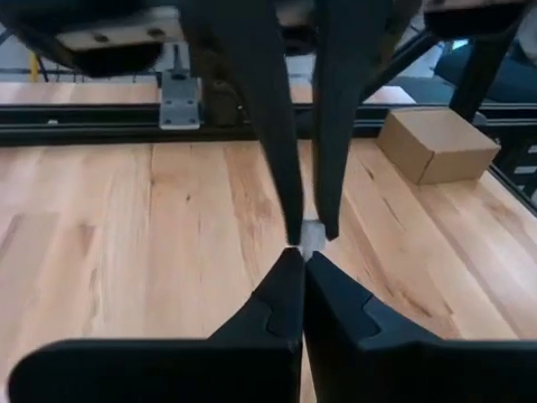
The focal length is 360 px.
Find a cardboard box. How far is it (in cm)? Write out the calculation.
Pixel: (435, 143)
Edge pixels: (388, 113), (475, 178)
Span in pixels = sqrt((475 - 388)^2 + (178 - 113)^2) = 109 px
Actual span: about 14.3 cm
Depth = focal length * actual span / span in pixels = 360 * 14.3 / 109 = 47.2 cm
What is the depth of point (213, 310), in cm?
30.1
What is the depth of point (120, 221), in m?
0.367
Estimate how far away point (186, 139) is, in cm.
48.1
